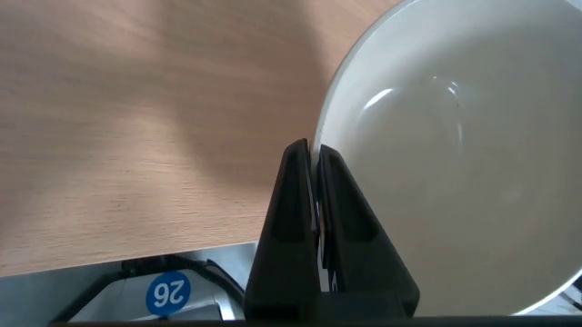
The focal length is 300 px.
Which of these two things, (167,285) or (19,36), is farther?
(167,285)

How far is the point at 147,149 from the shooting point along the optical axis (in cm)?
12.8

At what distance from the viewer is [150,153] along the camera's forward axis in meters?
0.129

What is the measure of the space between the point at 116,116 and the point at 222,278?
2.164 ft

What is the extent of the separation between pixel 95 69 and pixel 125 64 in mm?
12

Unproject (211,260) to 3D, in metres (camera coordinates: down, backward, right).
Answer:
(0.224, -0.736, -0.192)

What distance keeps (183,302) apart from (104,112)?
648 mm

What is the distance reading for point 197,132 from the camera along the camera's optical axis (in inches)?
5.63

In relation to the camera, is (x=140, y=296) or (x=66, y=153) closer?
(x=66, y=153)

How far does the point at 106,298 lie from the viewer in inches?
22.20

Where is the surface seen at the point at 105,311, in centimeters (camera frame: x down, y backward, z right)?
(27.0, -56.2, -35.1)

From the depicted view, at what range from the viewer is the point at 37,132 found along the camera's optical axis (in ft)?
0.345

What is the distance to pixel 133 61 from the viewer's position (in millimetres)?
125

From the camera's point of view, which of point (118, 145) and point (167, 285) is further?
point (167, 285)

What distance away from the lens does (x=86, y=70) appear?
0.378ft

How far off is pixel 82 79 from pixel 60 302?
68.4cm

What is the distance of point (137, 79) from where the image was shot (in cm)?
12.6

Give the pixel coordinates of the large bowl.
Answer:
(456, 155)
